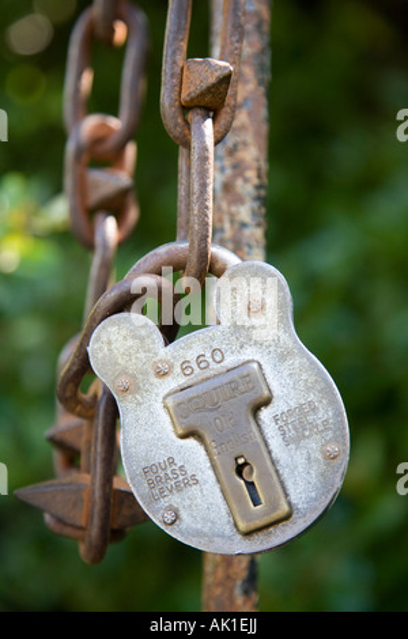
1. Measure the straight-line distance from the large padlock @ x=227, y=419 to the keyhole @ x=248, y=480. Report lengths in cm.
I get 1.8 cm.
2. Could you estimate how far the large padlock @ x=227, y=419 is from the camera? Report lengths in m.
Its depth is about 0.343 m.
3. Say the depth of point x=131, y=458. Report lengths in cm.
It's about 34.3 cm away.
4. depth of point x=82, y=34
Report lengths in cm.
The depth is 45.2 cm.
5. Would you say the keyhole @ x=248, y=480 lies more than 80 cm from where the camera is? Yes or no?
no
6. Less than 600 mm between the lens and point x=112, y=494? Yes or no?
yes
